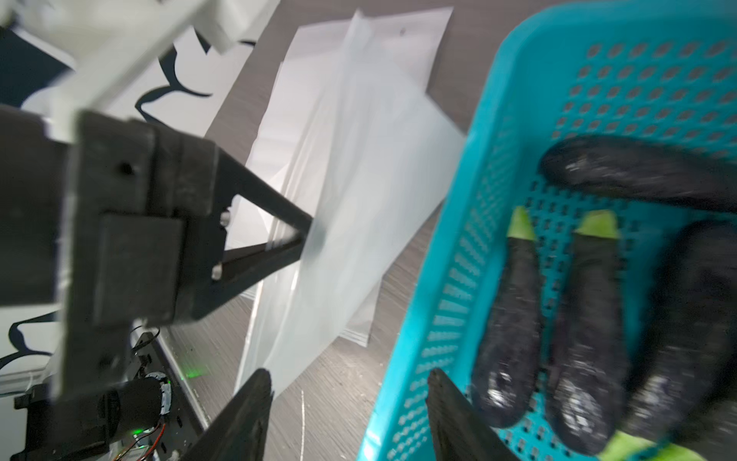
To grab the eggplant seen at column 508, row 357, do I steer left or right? right
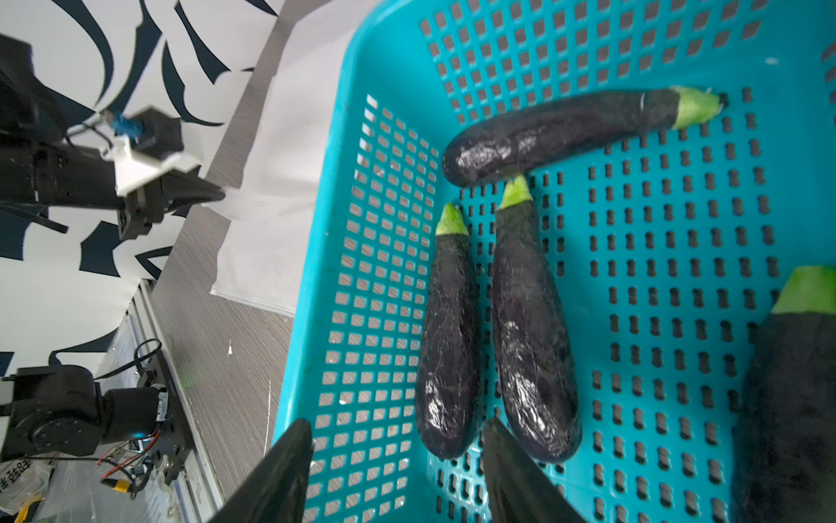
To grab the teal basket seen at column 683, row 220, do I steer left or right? right
